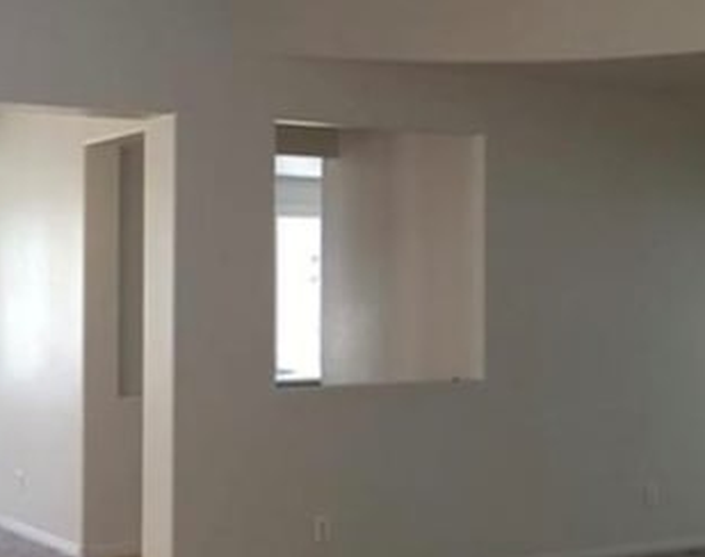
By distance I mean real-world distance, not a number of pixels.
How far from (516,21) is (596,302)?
165 cm

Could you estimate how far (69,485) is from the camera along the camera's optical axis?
24.4 feet

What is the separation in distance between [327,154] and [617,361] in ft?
6.54

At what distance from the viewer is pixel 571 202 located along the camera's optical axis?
7060 millimetres

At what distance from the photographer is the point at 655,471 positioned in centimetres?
734

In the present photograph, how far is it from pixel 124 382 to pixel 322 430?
1557 millimetres

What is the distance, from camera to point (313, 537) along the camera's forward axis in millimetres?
6371

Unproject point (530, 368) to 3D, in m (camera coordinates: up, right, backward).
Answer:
(-0.46, 0.91, -6.93)

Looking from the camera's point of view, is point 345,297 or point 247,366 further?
point 345,297

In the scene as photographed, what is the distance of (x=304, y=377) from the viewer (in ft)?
33.1

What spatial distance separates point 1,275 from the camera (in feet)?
27.3

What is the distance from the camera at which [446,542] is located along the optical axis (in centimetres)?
672

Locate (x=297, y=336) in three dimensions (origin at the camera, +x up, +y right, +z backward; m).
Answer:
(-0.44, -0.41, -10.37)

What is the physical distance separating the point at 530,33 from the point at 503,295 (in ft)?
4.44

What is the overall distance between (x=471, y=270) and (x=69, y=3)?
2.41 metres

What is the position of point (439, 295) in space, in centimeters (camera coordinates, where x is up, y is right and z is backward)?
(-9, 46, -724)

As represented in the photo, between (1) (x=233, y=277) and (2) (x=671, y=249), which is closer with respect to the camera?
(1) (x=233, y=277)

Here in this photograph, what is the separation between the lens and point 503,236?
6.84 meters

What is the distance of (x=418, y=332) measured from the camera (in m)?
7.41

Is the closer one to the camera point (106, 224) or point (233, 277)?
point (233, 277)

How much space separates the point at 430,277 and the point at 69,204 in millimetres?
2000
